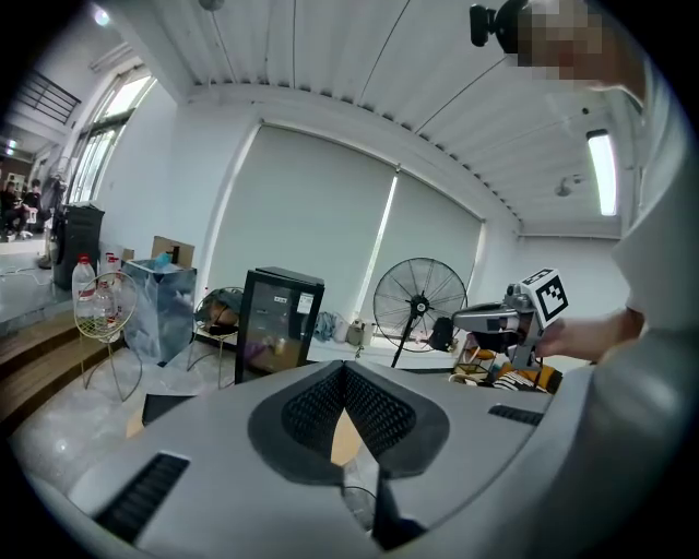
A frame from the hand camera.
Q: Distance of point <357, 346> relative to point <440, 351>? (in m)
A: approx. 1.33 metres
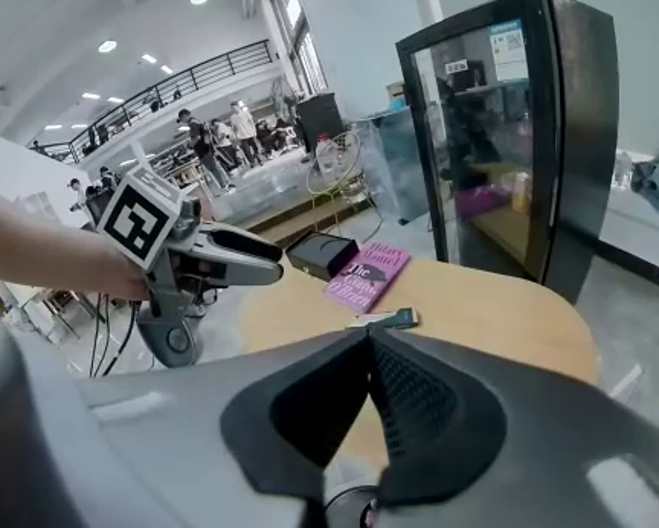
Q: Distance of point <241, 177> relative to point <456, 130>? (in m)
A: approx. 4.63 metres
